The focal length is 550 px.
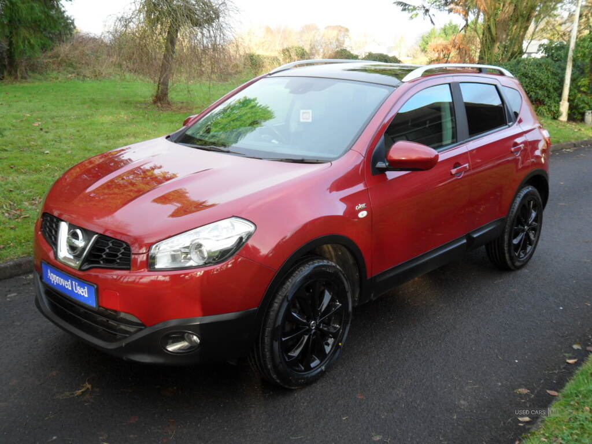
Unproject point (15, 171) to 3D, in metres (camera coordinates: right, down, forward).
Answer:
(-3.94, -0.70, 7.71)

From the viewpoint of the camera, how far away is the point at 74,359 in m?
3.48

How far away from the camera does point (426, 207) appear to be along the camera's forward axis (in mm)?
3822

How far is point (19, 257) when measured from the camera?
16.2 ft

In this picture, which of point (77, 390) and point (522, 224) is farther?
point (522, 224)

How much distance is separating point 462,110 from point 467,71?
533 millimetres

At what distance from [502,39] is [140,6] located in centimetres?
1342

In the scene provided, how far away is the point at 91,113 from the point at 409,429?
1350cm

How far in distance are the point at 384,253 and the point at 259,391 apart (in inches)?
46.4

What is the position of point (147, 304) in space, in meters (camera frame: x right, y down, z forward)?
(-0.71, 0.40, 2.64)

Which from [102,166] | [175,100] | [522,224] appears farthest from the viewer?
[175,100]

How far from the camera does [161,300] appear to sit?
263cm

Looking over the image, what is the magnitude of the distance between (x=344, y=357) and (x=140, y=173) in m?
1.77

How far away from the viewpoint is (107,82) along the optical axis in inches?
909

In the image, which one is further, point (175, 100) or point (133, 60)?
point (175, 100)

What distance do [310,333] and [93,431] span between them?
1262 mm

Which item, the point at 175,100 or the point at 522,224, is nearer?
the point at 522,224

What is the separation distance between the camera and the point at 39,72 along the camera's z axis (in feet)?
77.5

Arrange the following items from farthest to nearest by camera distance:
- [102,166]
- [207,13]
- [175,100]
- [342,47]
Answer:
1. [342,47]
2. [175,100]
3. [207,13]
4. [102,166]

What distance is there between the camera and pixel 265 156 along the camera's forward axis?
11.6 ft

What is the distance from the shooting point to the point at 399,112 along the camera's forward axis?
371 cm

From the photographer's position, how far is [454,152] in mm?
4074

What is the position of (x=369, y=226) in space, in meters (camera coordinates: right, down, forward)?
(0.45, 0.03, 3.40)
